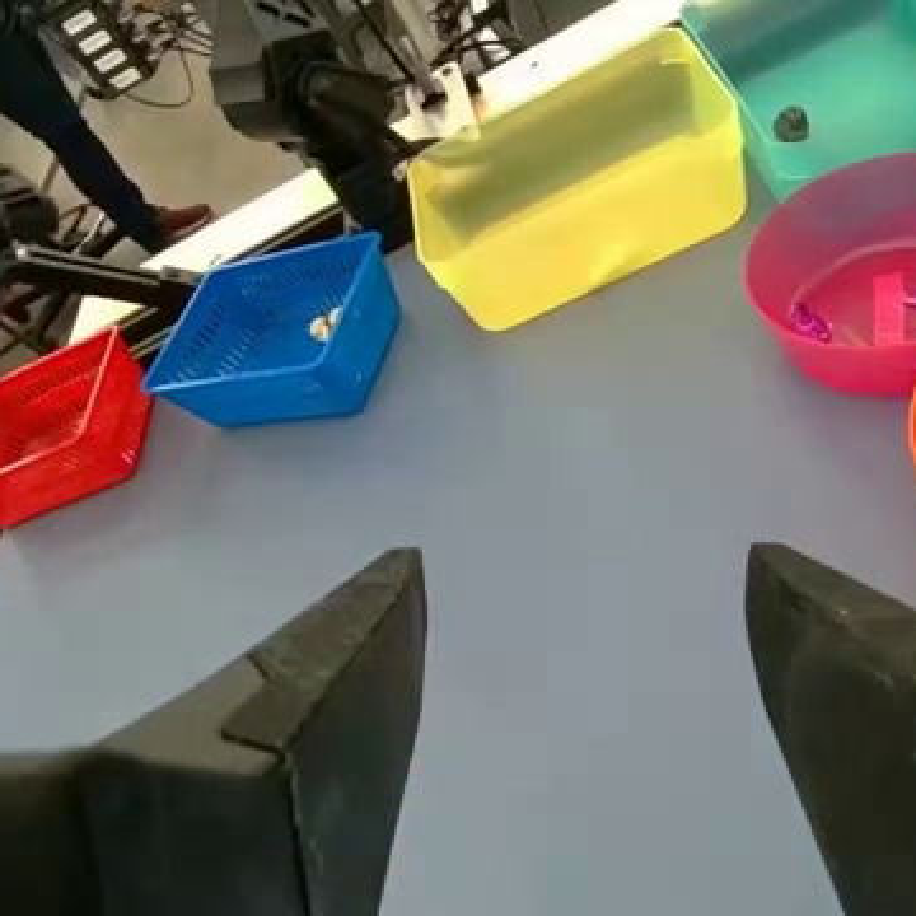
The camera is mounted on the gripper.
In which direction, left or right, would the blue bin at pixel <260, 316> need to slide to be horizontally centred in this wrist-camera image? right
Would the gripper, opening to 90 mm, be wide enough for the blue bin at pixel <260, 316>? No
